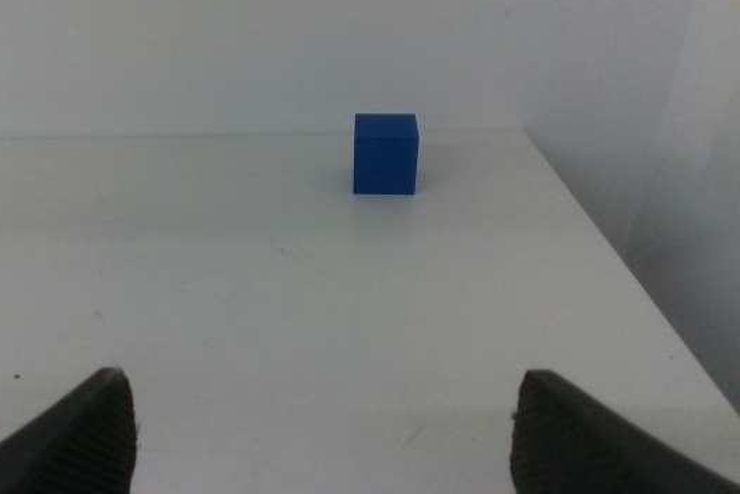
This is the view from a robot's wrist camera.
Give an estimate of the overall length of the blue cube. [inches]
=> It comes to about 2.7 in.
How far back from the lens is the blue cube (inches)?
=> It's roughly 19.3 in from the lens.
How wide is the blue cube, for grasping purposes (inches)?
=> Roughly 1.9 in.
